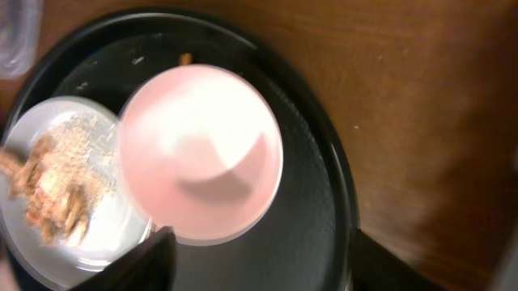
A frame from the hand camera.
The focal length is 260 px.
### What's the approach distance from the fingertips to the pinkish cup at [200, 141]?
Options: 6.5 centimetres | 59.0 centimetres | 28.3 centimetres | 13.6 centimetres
13.6 centimetres

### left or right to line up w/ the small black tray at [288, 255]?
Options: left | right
right

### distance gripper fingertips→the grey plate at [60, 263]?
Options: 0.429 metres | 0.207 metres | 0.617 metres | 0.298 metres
0.298 metres

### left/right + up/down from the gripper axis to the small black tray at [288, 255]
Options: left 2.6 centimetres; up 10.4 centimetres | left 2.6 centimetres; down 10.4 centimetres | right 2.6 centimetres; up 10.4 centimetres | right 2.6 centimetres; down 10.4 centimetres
right 2.6 centimetres; down 10.4 centimetres

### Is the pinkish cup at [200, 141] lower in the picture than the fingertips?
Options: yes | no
no

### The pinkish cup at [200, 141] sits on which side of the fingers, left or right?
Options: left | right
left

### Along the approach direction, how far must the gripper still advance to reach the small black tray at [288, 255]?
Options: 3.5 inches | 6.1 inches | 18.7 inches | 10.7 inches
3.5 inches

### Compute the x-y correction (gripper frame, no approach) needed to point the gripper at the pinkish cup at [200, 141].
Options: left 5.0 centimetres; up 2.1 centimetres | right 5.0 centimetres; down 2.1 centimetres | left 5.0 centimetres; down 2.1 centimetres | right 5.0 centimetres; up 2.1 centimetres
left 5.0 centimetres; down 2.1 centimetres

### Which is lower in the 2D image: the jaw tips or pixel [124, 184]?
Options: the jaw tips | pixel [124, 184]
the jaw tips

